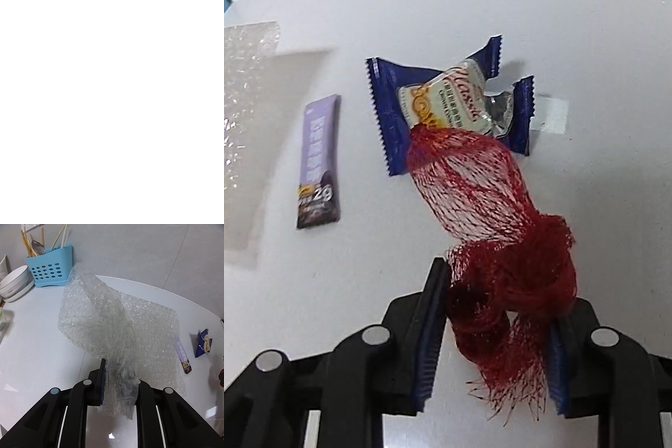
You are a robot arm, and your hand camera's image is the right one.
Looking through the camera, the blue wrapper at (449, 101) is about 17.3 centimeters away.
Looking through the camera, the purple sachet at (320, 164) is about 21.2 centimeters away.
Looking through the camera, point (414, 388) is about 7.0 centimeters away.
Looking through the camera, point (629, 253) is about 16.1 centimeters away.
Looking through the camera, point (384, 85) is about 18.2 centimeters away.
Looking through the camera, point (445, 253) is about 18.0 centimeters away.
